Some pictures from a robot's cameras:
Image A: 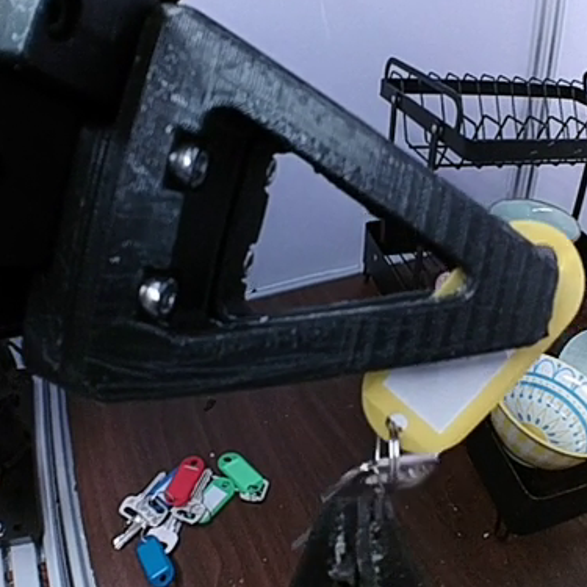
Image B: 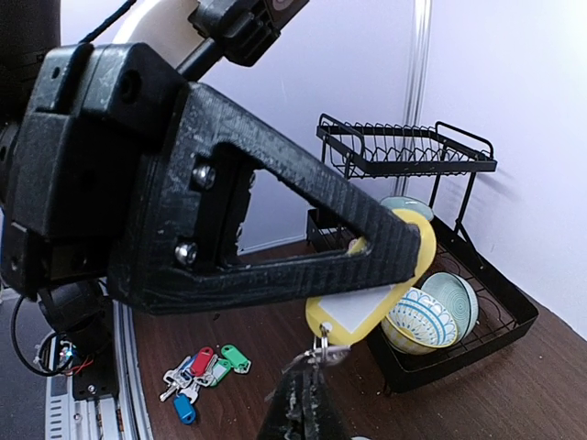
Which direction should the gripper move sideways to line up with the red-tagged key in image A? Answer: left
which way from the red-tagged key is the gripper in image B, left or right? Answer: right
